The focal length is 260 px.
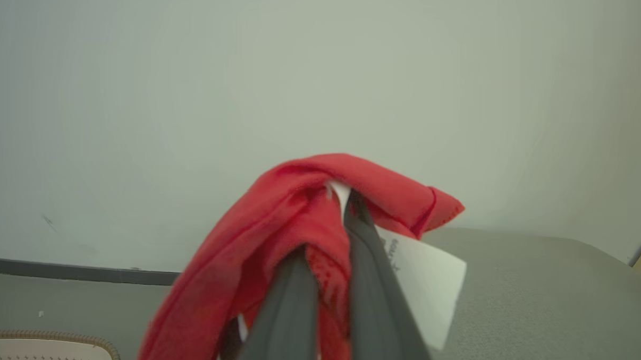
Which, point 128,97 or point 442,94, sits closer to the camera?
point 128,97

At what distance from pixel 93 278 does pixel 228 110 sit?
1.881ft

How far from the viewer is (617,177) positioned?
83.9 cm

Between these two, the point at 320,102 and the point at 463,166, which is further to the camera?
the point at 463,166

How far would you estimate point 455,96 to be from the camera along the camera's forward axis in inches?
24.38

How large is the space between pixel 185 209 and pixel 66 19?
0.427 metres

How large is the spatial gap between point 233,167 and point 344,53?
1.150 ft

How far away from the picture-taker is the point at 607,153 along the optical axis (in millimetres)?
787

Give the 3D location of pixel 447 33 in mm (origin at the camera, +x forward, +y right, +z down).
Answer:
(554, 274, -316)

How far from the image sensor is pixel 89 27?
1.481ft

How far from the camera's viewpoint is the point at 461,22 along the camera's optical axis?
549 mm

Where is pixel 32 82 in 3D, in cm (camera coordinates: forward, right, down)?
(47.0, -54.8, -18.5)

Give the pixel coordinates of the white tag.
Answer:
(421, 273)

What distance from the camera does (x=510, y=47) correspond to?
0.587 m

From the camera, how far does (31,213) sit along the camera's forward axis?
57.4cm

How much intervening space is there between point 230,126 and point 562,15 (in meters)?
0.801

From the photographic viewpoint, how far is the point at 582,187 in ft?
2.717
